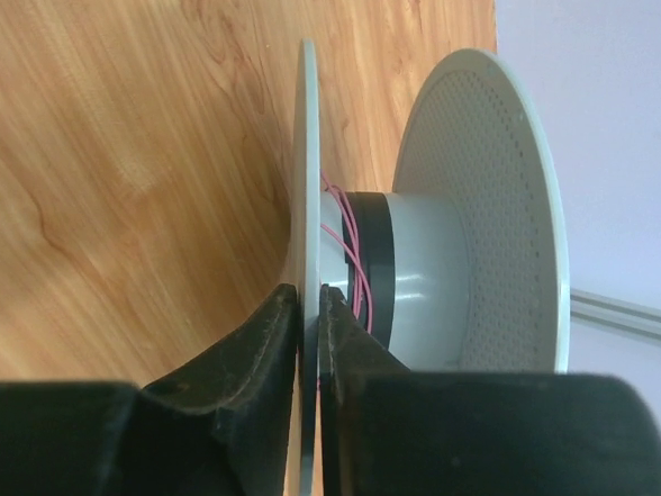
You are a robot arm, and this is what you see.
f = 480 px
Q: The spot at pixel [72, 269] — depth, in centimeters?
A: 20.4 centimeters
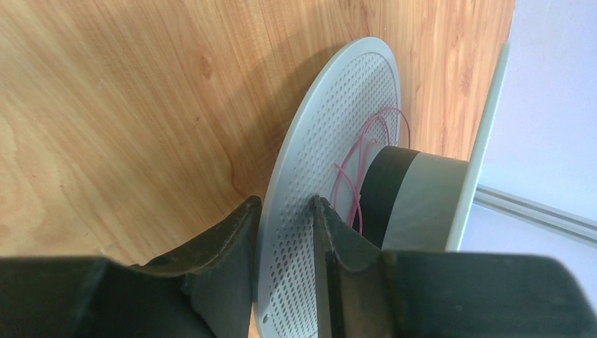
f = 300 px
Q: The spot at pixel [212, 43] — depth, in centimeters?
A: 12.4 centimeters
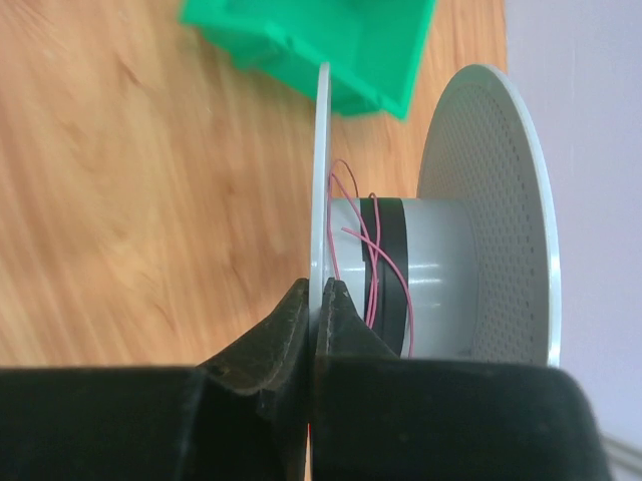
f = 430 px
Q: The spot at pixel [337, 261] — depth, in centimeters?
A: 17.0 centimeters
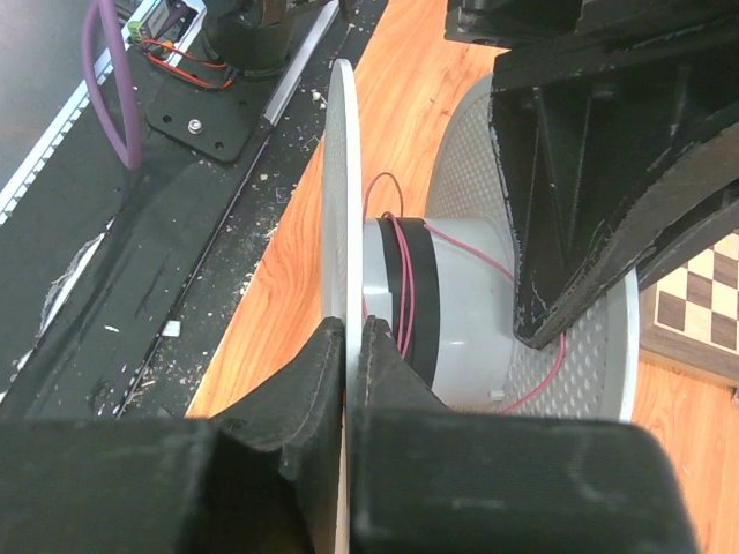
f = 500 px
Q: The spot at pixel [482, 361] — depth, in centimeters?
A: 17.5 centimeters
